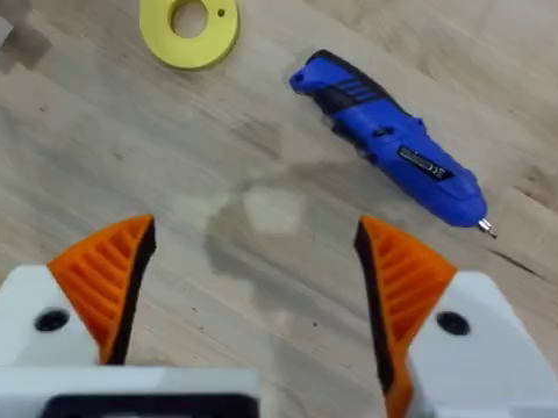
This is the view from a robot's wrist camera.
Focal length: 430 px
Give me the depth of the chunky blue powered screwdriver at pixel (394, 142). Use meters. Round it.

It's roughly 0.36 meters from the lens.

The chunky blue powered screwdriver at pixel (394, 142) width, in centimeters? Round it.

5 centimeters wide.

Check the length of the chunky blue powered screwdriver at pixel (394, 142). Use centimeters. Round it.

Maybe 20 centimeters.

